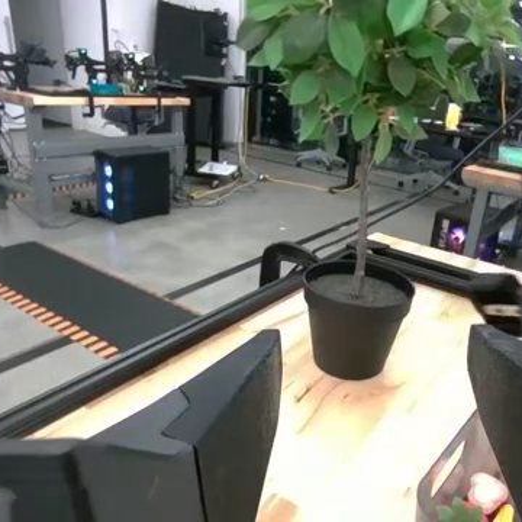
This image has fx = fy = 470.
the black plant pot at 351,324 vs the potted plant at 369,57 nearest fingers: the potted plant
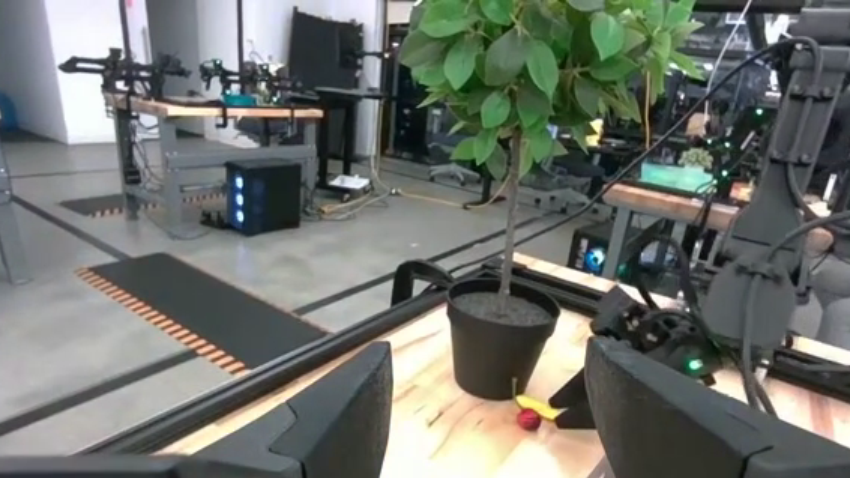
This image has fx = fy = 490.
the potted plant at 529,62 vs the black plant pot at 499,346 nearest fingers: the potted plant
